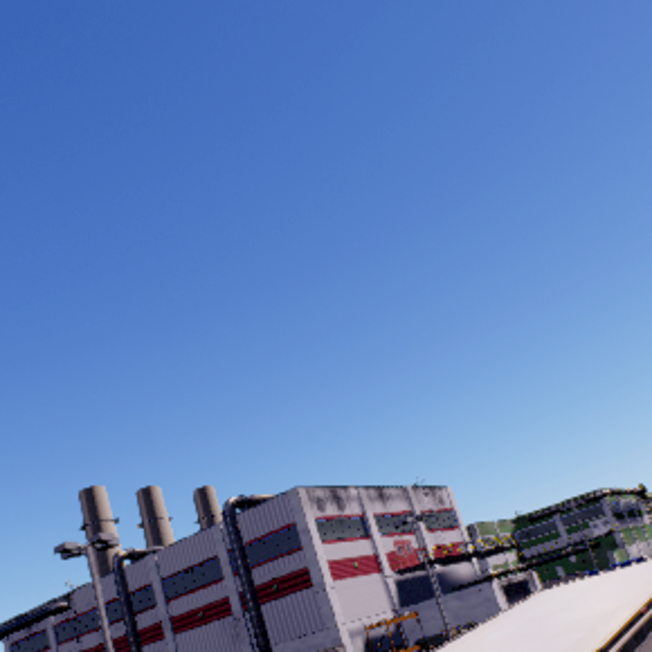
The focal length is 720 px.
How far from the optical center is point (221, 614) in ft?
170

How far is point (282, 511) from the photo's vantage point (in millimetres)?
50277

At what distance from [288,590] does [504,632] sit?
4390cm

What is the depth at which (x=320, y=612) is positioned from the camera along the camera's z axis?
4681 centimetres

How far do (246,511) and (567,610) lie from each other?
46290 mm

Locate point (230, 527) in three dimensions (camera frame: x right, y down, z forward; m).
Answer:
(-7.04, 15.22, 50.39)

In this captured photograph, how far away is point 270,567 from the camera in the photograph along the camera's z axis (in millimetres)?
49922

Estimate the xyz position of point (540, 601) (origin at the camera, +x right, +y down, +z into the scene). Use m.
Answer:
(3.13, 4.13, 10.10)

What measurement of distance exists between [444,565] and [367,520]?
11.2 metres

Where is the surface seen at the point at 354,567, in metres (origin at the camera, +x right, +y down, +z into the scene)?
(2.03, 18.33, 50.73)

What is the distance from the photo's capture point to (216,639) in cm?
5153

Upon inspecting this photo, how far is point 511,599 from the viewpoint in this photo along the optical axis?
2008 inches

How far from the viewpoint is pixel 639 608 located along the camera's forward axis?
647 cm

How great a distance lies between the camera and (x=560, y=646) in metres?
5.91

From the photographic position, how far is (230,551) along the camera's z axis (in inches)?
2061

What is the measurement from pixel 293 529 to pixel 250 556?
4.60 meters
